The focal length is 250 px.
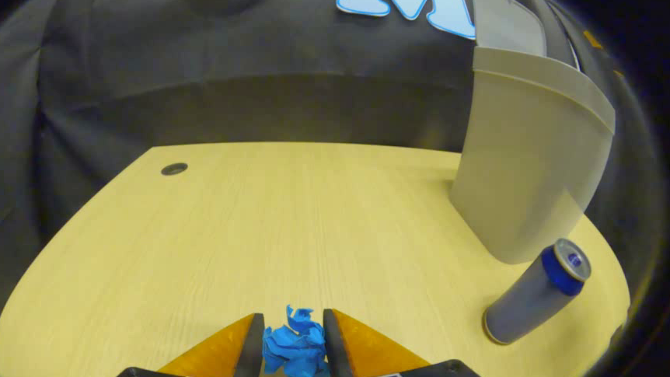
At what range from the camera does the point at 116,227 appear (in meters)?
0.27

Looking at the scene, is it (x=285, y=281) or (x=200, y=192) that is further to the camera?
(x=200, y=192)

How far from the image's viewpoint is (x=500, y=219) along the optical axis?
295 millimetres

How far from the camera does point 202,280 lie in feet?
0.74

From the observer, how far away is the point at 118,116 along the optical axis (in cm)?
46.0

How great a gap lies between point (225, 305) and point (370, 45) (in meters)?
0.62

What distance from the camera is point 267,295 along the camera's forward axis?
22.5cm

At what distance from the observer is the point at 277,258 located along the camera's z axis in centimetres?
27.5

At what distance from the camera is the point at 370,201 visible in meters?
0.41

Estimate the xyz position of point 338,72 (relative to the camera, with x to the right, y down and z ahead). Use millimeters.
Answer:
(19, -302, 518)

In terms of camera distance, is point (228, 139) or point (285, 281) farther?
point (228, 139)

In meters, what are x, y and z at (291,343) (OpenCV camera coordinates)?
(-0.019, 0.092, 0.105)

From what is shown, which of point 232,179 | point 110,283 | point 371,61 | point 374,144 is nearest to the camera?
point 110,283

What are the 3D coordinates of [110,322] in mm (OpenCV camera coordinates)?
(-228, 160, 141)

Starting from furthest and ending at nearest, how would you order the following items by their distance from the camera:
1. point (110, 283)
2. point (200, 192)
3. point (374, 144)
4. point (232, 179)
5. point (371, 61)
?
point (374, 144) > point (371, 61) > point (232, 179) > point (200, 192) > point (110, 283)

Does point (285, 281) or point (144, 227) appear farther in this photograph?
point (144, 227)

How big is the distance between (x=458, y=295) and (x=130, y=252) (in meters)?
0.42

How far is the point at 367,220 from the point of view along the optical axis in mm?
360

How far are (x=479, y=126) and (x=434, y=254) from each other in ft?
0.75

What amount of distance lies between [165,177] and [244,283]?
0.33 meters

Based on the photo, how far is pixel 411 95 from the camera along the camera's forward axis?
56.7 centimetres

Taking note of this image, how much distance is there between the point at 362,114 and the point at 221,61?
0.36 metres

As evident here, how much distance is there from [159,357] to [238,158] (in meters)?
0.46
